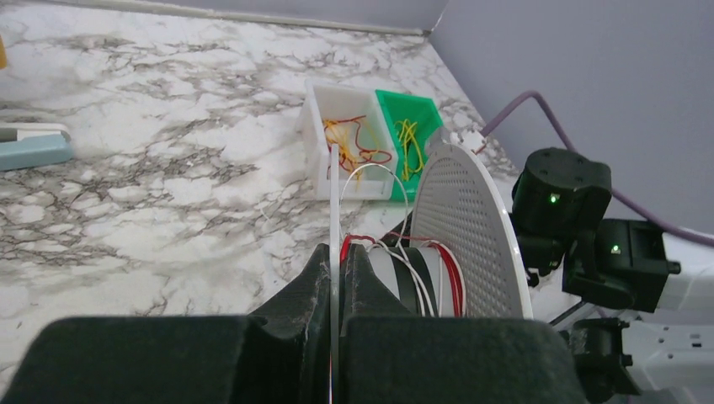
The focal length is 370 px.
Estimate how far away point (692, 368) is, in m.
0.376
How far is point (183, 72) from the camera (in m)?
0.559
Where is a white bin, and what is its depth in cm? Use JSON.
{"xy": [335, 103], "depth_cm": 59.1}
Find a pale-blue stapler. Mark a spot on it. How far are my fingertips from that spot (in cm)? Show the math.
Where the fingertips would meet: at (342, 252), depth ≈ 14.9 cm
Pale-blue stapler: at (35, 146), depth ≈ 39.3 cm
Forward = object depth − fingertip depth = 39.3 − 14.9 = 24.4 cm
Right of the fingertips ≈ -34.6 cm
Down from the fingertips ≈ -8.3 cm
Total distance = √(forward² + right² + down²) = √(24.4² + (-34.6)² + (-8.3)²) = 43.1 cm
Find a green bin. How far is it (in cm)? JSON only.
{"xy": [402, 107], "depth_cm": 64.0}
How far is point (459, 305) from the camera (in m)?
0.181
